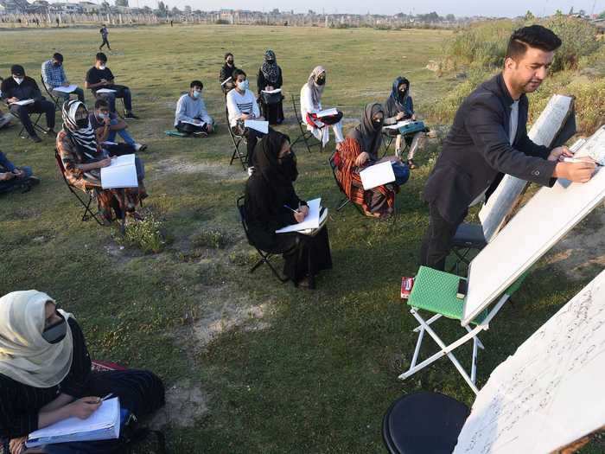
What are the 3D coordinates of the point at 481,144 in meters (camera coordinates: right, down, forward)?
(1.19, -0.55, 2.55)

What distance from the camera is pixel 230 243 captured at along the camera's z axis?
5.39 metres

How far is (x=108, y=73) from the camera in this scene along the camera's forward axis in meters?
11.4

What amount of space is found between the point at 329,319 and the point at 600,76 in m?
9.80

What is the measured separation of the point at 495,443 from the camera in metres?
1.32

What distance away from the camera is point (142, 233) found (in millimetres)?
5309

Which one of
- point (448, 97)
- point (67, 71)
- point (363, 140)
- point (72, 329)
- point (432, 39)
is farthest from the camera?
point (432, 39)

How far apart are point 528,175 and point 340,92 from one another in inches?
519

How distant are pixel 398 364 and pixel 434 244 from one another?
1133mm

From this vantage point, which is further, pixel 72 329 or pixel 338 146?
pixel 338 146

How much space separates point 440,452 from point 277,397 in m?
1.61

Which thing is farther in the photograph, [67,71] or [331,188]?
[67,71]

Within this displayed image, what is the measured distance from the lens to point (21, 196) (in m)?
6.80

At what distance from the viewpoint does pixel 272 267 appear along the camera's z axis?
4441 mm

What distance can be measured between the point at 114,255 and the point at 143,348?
1.89 metres

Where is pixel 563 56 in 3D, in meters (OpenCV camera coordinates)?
(7.97, -5.21, 11.74)

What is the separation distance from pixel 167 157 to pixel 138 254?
3.93m

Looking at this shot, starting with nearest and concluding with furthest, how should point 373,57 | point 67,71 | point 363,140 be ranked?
point 363,140 < point 67,71 < point 373,57

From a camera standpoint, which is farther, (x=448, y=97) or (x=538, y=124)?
(x=448, y=97)

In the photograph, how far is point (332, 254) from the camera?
503cm

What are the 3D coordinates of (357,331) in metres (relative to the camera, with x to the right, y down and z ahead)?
(0.55, 1.04, 3.83)

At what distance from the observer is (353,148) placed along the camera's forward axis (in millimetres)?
5609

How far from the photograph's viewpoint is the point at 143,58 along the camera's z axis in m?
23.8
